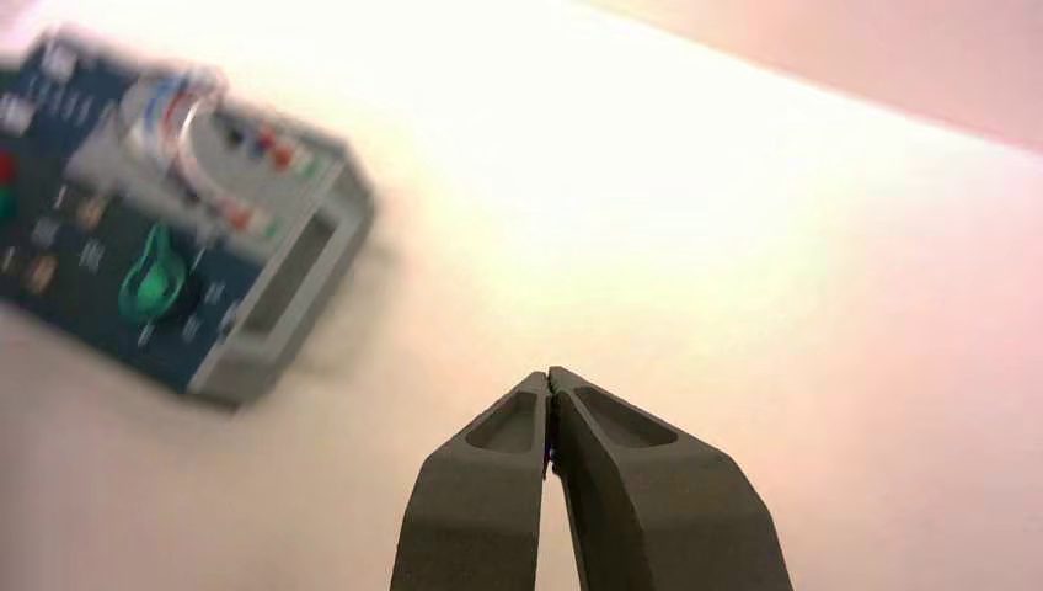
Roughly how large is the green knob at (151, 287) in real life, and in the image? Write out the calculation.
Real size ≈ 5.6 cm
Edges: (134, 321), (172, 249)
Size in the image = √((172 − 134)² + (321 − 249)²) = 81 px
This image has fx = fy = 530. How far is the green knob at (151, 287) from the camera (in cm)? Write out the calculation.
Distance from the camera = focal length × real size ÷ size in the image = 530 × 5.6 ÷ 81 = 36.6 cm
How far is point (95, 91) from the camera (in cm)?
42.6
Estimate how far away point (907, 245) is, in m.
0.45
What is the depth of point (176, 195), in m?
0.39
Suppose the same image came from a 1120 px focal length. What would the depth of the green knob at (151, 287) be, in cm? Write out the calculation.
Distance from the camera = focal length × real size ÷ size in the image = 1120 × 5.6 ÷ 81 = 77.4 cm
